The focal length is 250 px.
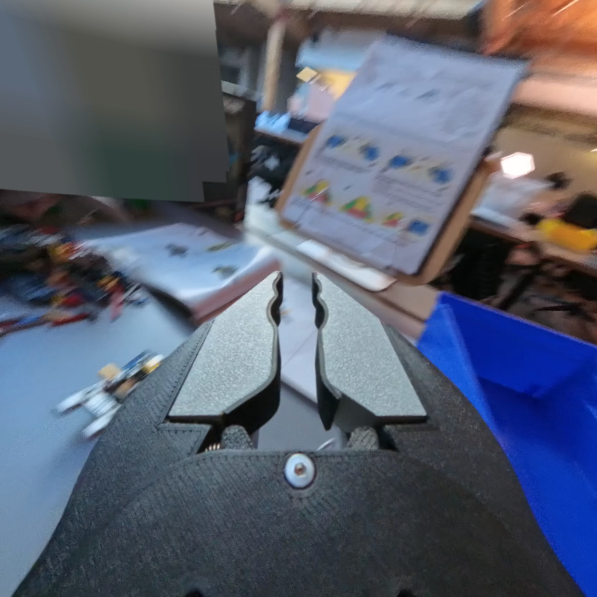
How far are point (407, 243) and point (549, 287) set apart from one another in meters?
3.572

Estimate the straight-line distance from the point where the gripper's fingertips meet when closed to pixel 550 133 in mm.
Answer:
7356

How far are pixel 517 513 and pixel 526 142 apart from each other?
7252 millimetres

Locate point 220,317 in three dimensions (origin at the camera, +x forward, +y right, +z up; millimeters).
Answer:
(98, -30, -7)

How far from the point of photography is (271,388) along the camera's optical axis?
0.072 metres

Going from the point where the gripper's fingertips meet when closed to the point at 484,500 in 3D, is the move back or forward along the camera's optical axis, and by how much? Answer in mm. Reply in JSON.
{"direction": "back", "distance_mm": 104}

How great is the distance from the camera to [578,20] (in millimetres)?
3932

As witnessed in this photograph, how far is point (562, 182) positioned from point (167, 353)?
6.244 m

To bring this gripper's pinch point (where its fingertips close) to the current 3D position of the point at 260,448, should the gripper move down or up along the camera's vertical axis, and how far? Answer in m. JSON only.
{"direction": "down", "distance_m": 0.147}

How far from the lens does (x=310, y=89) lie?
319.1 centimetres

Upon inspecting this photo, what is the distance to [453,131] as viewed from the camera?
43.9cm

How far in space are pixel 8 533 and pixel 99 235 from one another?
418mm

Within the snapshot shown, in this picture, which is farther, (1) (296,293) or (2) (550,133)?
(2) (550,133)

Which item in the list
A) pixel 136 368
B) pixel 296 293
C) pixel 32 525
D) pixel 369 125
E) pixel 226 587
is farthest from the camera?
pixel 369 125

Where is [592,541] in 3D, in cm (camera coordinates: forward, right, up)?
(22.5, 26.4, -21.8)

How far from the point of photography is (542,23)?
4196 millimetres

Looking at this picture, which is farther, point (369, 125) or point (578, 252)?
point (578, 252)

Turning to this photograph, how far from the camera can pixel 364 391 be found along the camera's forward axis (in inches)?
2.75

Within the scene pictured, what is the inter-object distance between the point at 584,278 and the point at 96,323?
1.947 meters

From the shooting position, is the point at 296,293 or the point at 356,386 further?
the point at 296,293

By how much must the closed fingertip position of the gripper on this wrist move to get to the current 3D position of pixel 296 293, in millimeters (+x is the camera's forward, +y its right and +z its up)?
(274, -4, -5)

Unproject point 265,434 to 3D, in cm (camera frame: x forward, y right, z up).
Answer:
(23.3, -3.1, -12.7)

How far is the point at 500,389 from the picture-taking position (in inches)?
14.17

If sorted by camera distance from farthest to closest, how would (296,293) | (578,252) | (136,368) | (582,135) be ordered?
(582,135) → (578,252) → (296,293) → (136,368)

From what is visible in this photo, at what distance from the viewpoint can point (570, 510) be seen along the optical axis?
0.243 meters

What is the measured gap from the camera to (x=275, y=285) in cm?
12.0

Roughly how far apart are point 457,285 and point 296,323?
6.883 ft
